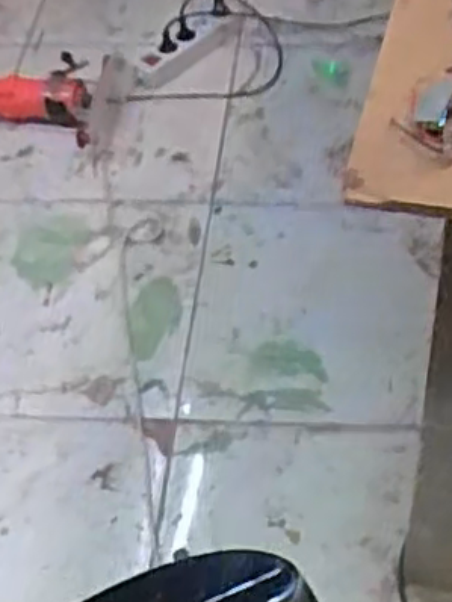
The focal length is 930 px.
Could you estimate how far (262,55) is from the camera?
66.53 inches

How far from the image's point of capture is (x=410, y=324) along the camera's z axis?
4.361 ft

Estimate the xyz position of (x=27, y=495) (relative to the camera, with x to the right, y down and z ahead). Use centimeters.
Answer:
(-24.6, 24.6, 119.6)

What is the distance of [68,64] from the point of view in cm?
171.5

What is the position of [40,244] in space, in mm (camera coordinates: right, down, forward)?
(-285, -86, 1507)

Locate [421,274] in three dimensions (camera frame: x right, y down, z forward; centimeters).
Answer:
(29.9, -4.0, 140.7)

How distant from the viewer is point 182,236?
1.437 meters

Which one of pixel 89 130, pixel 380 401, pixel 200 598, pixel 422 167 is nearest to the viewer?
pixel 200 598

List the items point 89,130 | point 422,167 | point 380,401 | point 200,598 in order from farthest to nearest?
point 89,130 > point 380,401 > point 422,167 > point 200,598

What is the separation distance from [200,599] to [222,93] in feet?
4.682

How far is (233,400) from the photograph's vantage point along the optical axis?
1.289 metres

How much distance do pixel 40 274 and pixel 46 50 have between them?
0.479 meters

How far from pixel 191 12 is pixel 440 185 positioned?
1221 mm

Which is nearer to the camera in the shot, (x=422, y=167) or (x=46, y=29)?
(x=422, y=167)

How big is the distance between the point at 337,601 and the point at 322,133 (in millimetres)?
787

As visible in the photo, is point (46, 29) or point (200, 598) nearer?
point (200, 598)

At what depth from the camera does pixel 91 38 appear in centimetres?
165.6

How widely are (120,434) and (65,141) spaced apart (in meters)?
0.563

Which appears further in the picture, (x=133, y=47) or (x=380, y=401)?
(x=133, y=47)

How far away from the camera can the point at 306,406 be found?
126.9 centimetres

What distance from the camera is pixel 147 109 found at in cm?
163.4

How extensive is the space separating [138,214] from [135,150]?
11.4 cm

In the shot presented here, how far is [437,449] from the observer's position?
822 mm
